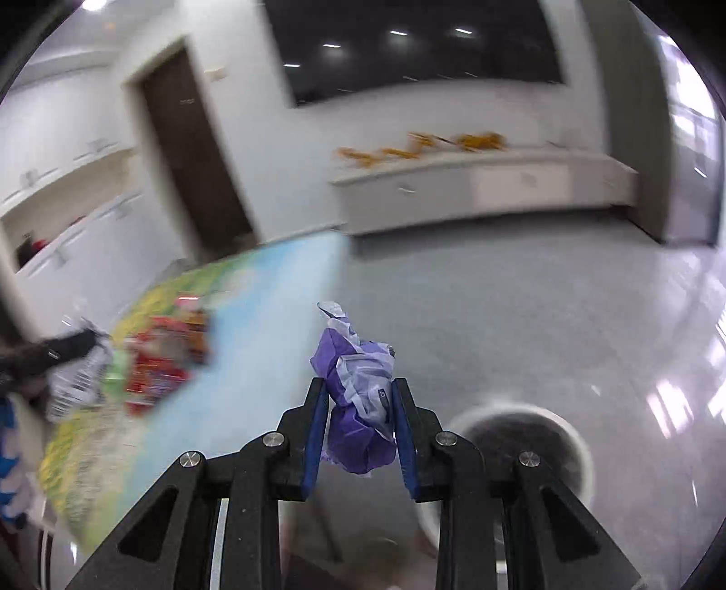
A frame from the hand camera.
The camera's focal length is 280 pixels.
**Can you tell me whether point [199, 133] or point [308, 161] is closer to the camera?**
Looks like point [308, 161].

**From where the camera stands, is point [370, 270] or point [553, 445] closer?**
The closer one is point [553, 445].

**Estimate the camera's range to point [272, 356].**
I'd estimate 0.9 ft.

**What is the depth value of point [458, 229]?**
About 4.5 ft from the camera.

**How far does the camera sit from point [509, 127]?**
I'd estimate 3.7 ft.

